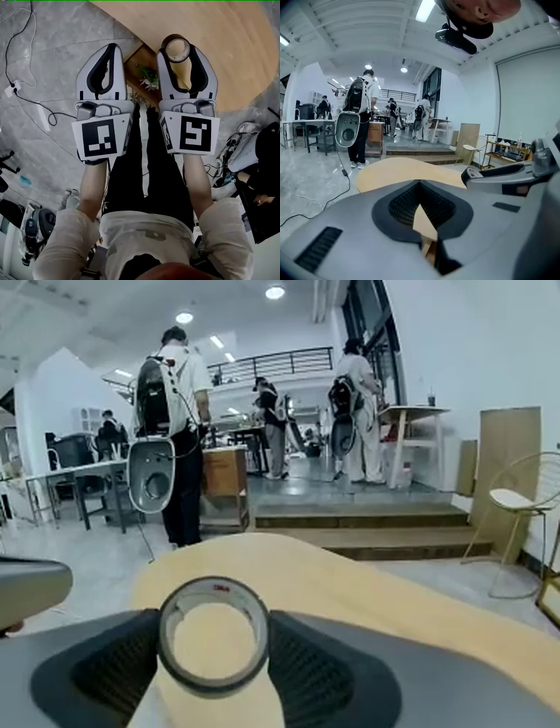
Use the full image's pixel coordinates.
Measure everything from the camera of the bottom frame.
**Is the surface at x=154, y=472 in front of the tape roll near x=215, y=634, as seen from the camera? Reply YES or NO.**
NO

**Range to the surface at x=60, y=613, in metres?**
0.72

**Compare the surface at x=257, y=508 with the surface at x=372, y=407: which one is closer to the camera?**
surface at x=257, y=508

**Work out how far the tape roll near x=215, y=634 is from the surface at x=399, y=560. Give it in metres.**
1.42

